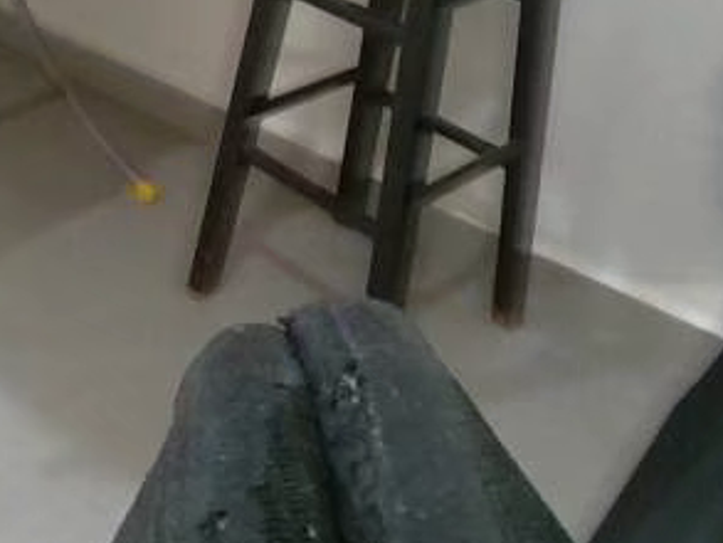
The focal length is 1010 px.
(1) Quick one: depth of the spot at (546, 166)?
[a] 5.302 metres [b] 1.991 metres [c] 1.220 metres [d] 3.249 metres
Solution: c
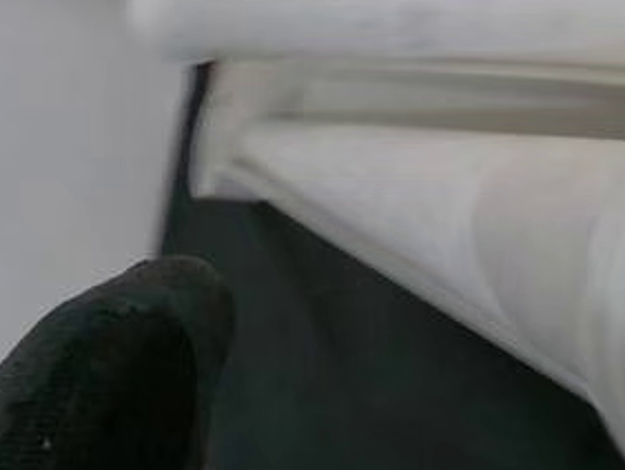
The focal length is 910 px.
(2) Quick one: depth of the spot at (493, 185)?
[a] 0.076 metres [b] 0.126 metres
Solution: b
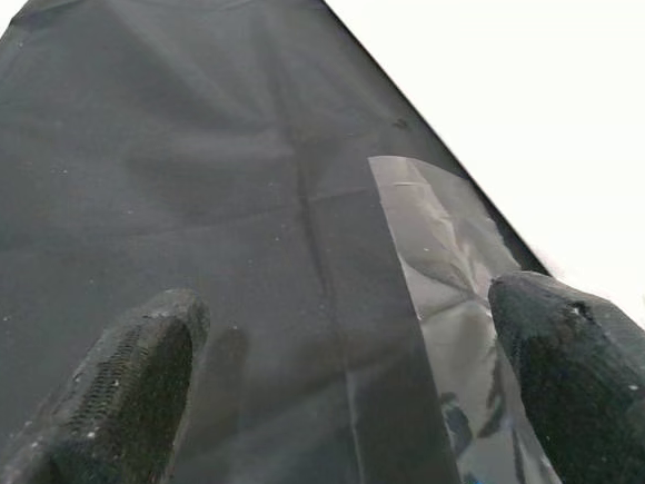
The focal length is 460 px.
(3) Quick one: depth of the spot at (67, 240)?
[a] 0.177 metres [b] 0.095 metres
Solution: a
